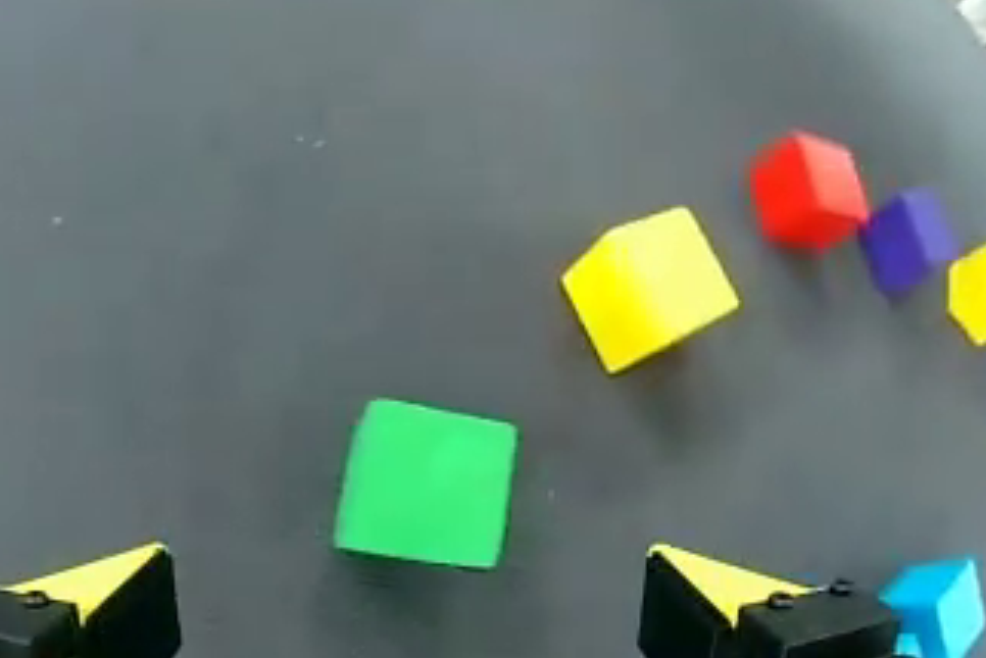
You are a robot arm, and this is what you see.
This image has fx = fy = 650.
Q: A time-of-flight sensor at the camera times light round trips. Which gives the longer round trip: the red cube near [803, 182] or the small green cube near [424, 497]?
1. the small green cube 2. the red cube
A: 2
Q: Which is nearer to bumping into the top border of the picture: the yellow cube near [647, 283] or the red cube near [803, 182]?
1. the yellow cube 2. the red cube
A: 2
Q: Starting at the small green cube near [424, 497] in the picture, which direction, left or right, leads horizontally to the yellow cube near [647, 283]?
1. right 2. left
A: 1
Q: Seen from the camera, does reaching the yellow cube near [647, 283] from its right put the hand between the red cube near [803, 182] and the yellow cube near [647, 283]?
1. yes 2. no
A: 1
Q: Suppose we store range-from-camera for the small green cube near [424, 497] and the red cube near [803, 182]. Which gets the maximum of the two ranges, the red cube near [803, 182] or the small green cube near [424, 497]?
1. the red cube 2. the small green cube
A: 1
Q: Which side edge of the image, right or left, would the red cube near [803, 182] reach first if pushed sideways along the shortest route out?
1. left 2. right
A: 2
